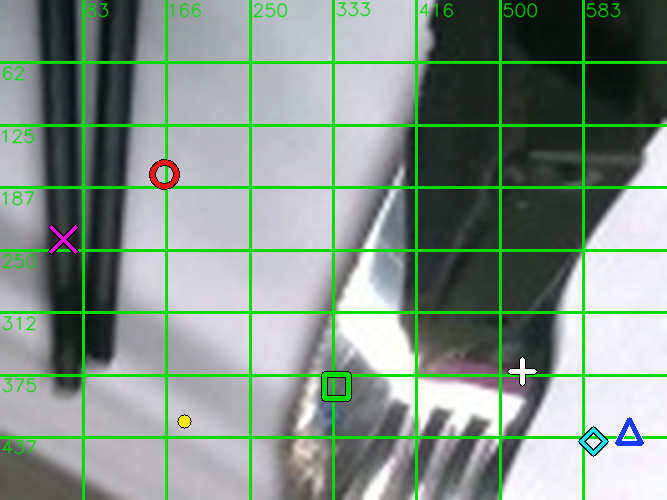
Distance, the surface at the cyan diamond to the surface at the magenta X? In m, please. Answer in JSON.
{"answer_m": 0.090}
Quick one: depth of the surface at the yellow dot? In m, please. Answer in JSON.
{"answer_m": 0.166}
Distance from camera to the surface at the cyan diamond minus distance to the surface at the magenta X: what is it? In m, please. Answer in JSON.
{"answer_m": 0.028}
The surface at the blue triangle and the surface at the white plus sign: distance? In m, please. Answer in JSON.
{"answer_m": 0.025}
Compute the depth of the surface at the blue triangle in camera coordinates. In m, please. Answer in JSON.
{"answer_m": 0.178}
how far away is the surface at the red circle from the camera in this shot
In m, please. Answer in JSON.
{"answer_m": 0.149}
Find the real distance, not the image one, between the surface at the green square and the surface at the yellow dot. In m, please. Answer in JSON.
{"answer_m": 0.024}
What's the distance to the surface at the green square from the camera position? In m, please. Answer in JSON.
{"answer_m": 0.163}
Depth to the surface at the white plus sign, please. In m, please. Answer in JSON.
{"answer_m": 0.166}
